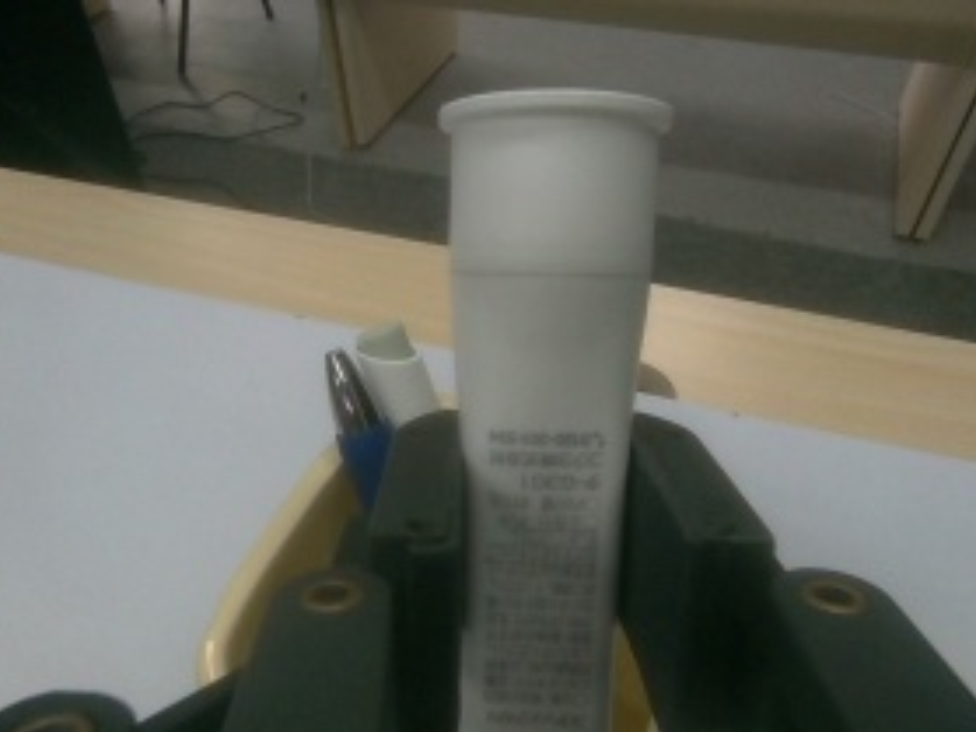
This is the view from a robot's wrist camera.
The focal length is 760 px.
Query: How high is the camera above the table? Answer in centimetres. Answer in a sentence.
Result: The lens's height over the table is 23.8 cm.
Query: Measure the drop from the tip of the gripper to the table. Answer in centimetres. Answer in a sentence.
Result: The tool tip's height over the table is 14.8 cm.
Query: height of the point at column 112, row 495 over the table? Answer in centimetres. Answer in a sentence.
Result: Relative to the table, the height of the point at column 112, row 495 is 0.0 cm.
